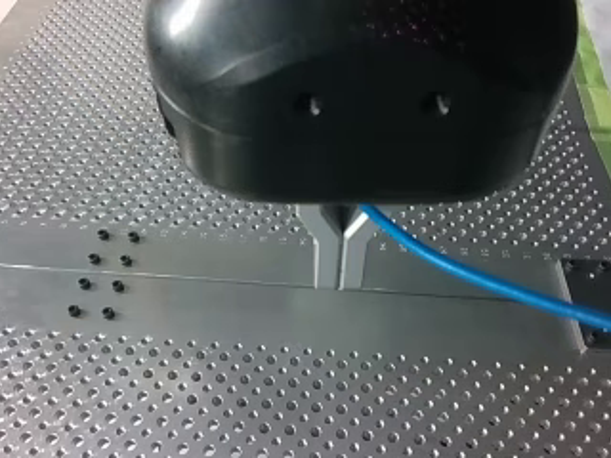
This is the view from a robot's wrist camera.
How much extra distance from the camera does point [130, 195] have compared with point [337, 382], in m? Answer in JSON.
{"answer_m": 0.137}
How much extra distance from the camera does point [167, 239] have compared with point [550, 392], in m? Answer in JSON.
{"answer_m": 0.093}
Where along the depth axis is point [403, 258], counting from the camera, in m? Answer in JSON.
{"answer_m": 0.567}
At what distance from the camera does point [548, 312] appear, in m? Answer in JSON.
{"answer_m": 0.530}
